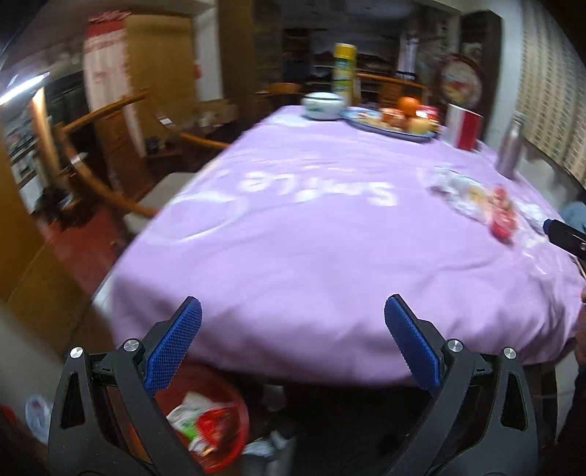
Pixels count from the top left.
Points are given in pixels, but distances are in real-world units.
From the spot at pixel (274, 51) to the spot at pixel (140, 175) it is 295.7 centimetres.
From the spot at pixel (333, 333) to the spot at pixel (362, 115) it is 76.6 centimetres.
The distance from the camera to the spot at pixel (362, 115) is 69.9 centimetres.
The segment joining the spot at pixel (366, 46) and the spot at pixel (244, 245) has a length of 545.2 centimetres.
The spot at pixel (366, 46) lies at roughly 343.3 centimetres from the camera.
